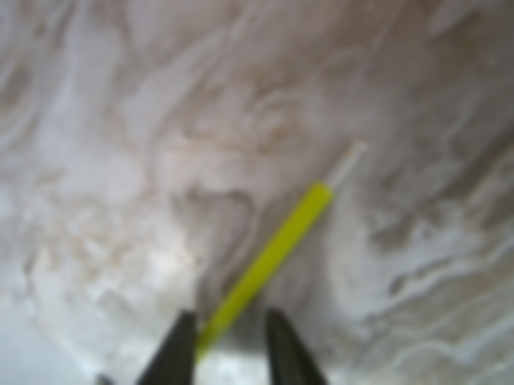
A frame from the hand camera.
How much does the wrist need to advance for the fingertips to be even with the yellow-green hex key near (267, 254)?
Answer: 0.3 inches
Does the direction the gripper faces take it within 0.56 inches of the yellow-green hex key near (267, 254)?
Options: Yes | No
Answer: No
